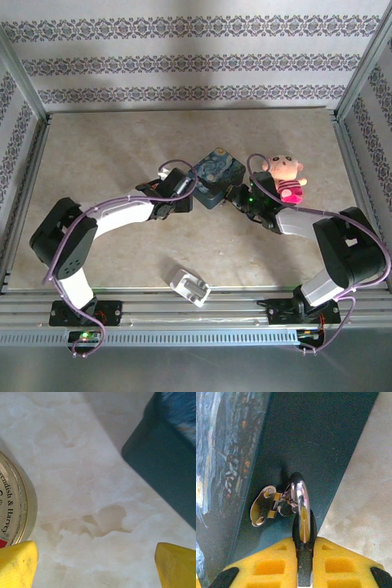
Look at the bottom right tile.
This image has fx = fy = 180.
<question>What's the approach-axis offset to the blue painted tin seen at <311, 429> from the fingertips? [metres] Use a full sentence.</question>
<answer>The approach depth from the fingertips to the blue painted tin seen at <311, 429> is about 0.019m.</answer>
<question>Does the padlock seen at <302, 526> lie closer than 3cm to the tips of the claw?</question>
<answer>Yes.</answer>
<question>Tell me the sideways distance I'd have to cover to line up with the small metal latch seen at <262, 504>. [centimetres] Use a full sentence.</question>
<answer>Lining my fingers up with the small metal latch seen at <262, 504> takes a sideways move of 2.0cm to the left.</answer>
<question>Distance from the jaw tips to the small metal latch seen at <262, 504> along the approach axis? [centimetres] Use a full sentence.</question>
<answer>Along the tool axis, the small metal latch seen at <262, 504> sits beyond the tool tip by 0.5cm.</answer>
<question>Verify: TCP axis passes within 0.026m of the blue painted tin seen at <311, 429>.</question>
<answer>No.</answer>
